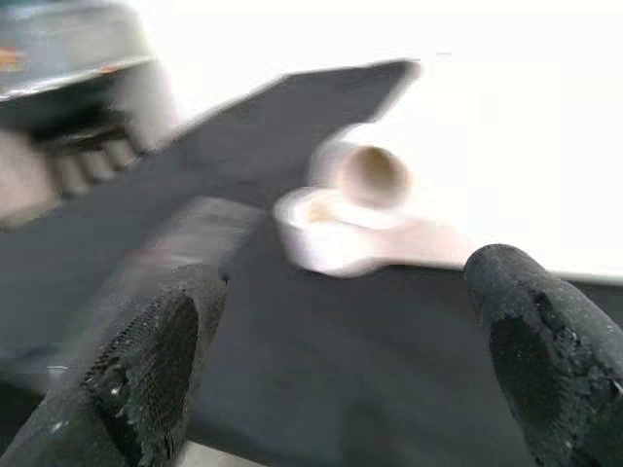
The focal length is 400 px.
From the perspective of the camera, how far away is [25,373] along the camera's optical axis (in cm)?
22.1

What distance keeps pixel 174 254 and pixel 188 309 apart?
22.6 cm

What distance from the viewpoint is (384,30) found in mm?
812

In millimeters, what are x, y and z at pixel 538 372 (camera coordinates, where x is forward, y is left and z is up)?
(70, -40, -25)

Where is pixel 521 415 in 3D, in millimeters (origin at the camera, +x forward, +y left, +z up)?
(76, -40, -35)

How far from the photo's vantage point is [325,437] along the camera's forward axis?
163 millimetres

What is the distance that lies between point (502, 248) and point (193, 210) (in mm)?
297

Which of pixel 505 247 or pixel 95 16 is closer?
pixel 505 247

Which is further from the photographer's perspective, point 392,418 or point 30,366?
point 30,366

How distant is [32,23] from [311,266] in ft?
3.097

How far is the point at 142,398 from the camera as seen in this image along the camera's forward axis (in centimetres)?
6.5

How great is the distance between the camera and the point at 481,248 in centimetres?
9.5

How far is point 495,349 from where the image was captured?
0.273 feet

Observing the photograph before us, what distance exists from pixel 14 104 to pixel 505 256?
1.081 m

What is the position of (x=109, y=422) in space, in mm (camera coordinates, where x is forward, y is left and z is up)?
(60, 31, -29)

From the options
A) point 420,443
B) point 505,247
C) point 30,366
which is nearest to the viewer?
point 505,247

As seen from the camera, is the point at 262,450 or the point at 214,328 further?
the point at 262,450

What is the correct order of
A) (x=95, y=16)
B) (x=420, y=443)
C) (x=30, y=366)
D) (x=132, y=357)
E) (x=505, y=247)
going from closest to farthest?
(x=132, y=357) → (x=505, y=247) → (x=420, y=443) → (x=30, y=366) → (x=95, y=16)

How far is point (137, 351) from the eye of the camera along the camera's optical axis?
6.4 cm

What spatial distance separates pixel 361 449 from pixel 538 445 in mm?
100

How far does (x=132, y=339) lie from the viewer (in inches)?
2.60

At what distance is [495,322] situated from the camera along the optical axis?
0.083 m

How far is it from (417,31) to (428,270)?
2.387ft
